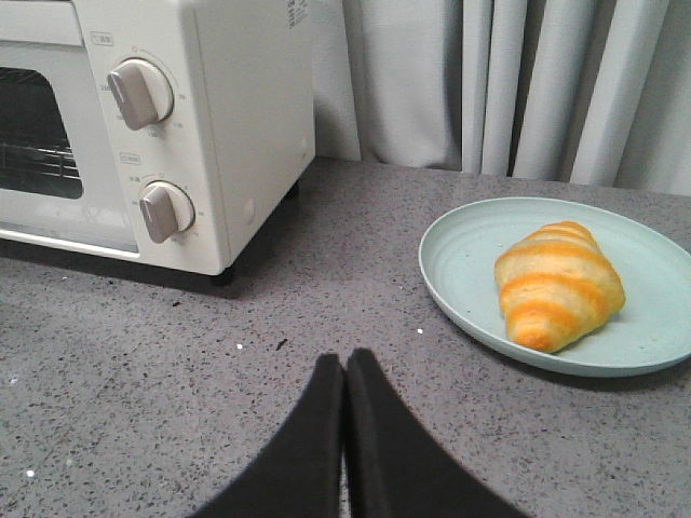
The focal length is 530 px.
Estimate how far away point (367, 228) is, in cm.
47.2
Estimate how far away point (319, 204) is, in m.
0.507
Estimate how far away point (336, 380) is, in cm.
9.7
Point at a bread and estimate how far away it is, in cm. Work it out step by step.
Location: (559, 288)
Edge pixels: (504, 316), (603, 257)
Size in pixels = sqrt((603 - 504)^2 + (316 - 257)^2) = 115 px
Physical size: about 7.4 cm
Depth = focal length * physical size / size in pixels = 530 * 7.4 / 115 = 34.1 cm
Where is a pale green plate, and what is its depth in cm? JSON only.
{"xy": [646, 339], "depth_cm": 34.5}
